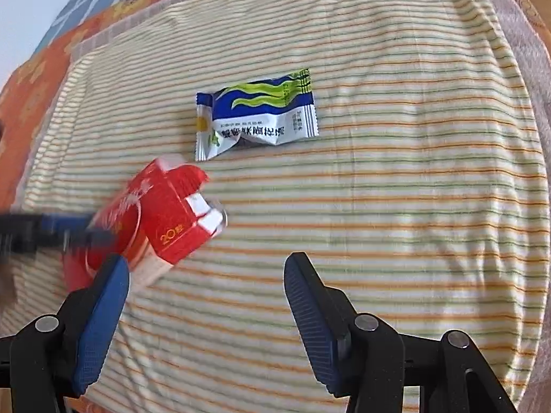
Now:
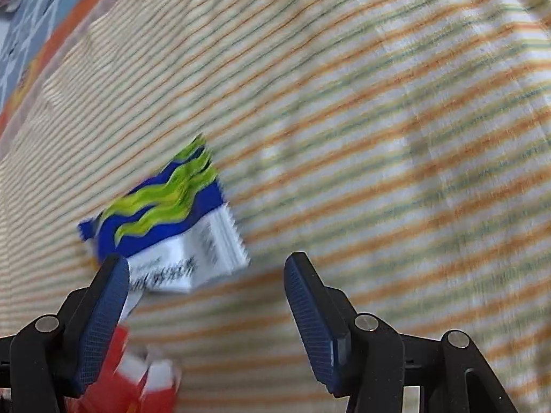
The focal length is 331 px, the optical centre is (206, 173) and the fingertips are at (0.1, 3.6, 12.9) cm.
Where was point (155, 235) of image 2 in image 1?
[261, 109]
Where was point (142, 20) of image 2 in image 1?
out of view
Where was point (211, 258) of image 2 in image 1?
[297, 127]
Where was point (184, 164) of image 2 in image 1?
[291, 80]
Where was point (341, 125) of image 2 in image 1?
[385, 90]
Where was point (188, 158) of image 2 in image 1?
[296, 78]
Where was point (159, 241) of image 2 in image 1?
[263, 113]
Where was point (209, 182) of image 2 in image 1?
[306, 92]
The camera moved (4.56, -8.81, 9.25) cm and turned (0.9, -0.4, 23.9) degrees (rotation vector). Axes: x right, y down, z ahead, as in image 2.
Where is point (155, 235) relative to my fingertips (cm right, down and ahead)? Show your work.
In image 1: (261, 109)
Lens distortion: small
Without the rotation = (261, 109) rotated by (-0.9, 0.4, -23.9) degrees = (234, 97)
Shift in y = 97 − 235 = -138 px
Pixels from centre = 97 − 173 = -76 px
Depth = (focal length × move down − pixels from centre × move ahead) ÷ shift = (331 × (-8.81) − (-76) × 9.25) ÷ (-138) = (-2916.11 − (-703)) ÷ (-138) = -2213.11 ÷ (-138) = 16.0 cm
Right of the camera = (x − centre x) × depth ÷ focal length = (155 − 206) × 16.0 ÷ 331 = -2.5 cm
Down from the camera = (y − centre y) × depth ÷ focal length = (235 − 173) × 16.0 ÷ 331 = 3.0 cm
From the fingertips = (right, down, depth) − fingertips = (-2.5, 3.0, 16.0) − (0.1, 3.6, 12.9) = (-2.6, -0.6, 3.1) cm
Would the fingertips close on that exact spot? no
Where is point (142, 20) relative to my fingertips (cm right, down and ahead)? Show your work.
In image 1: out of view, so can't triangulate
Estimated depth ≈ 22.9 cm
Right of the camera ≈ -4.8 cm
Down from the camera ≈ -11.7 cm
From the fingertips = (right, down, depth) − fingertips = (-4.8, -11.7, 22.9) − (0.1, 3.6, 12.9) = (-4.9, -15.3, 10.0) cm
Would the fingertips close on that exact spot? no
